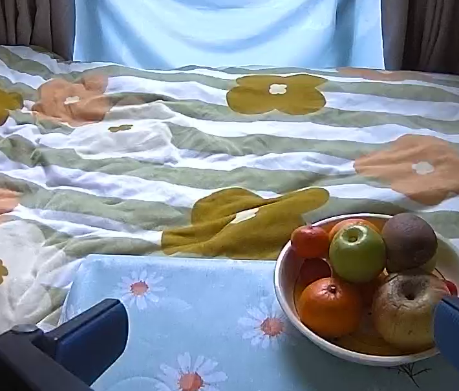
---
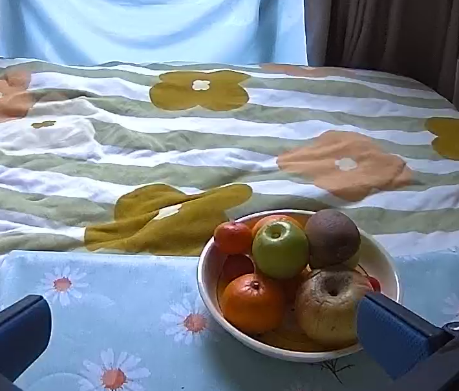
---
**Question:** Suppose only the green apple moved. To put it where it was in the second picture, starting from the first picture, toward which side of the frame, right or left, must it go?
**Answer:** left

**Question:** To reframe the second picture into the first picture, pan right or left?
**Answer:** left

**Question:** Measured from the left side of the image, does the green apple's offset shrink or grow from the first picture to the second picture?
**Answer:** shrink

